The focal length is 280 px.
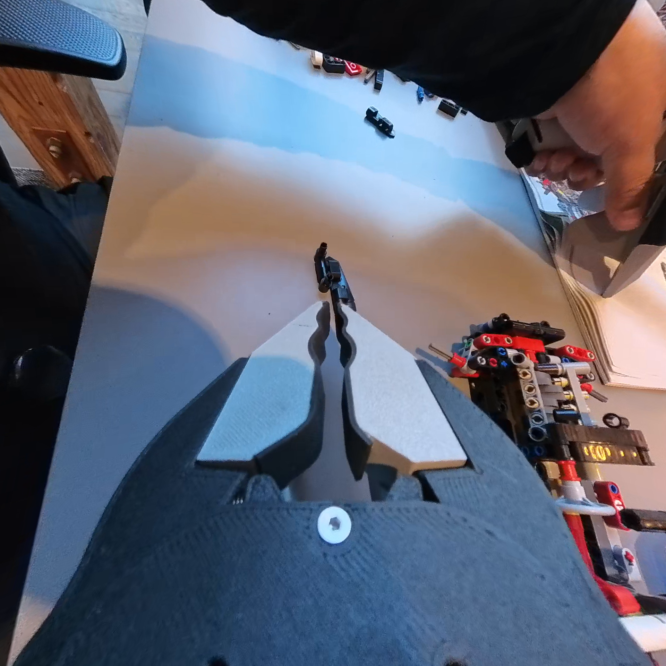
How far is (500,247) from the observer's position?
253 mm

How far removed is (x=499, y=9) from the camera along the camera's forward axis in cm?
13.8

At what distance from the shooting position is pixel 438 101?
334 millimetres

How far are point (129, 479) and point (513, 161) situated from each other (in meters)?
0.342

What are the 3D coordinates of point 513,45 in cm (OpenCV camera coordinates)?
(9.5, -15.2, 14.7)

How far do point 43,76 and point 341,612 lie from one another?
1143mm

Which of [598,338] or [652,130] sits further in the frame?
[598,338]

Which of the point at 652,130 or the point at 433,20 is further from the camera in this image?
the point at 652,130

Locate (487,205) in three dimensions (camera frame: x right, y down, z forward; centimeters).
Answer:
(15.1, -12.5, 27.4)

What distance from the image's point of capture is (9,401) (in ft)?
0.501

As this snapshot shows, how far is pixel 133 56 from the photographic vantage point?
1.263 metres

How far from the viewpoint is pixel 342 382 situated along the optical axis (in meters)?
0.169

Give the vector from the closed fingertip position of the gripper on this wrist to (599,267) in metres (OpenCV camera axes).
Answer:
(0.252, -0.048, 0.111)

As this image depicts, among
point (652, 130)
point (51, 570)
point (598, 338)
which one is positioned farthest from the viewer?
point (598, 338)

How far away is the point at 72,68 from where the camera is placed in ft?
0.843

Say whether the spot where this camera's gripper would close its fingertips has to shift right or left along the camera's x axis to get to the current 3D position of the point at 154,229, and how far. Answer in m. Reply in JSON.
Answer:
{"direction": "left", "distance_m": 0.116}

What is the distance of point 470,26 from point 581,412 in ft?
0.703

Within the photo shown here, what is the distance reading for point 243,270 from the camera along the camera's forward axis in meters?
0.185

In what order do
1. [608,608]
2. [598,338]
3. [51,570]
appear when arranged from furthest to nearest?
[598,338] > [51,570] > [608,608]

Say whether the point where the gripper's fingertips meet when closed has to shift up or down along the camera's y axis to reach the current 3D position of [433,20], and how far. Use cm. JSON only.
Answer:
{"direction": "up", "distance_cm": 15.0}

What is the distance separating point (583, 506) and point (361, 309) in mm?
143

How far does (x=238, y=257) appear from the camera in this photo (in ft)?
0.618

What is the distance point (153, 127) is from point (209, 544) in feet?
0.931

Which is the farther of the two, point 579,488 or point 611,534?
point 611,534

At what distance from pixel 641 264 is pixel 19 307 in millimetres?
417

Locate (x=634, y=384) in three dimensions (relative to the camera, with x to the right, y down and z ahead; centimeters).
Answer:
(23.4, 4.0, 21.7)

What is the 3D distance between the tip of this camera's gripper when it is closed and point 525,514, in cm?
11.6
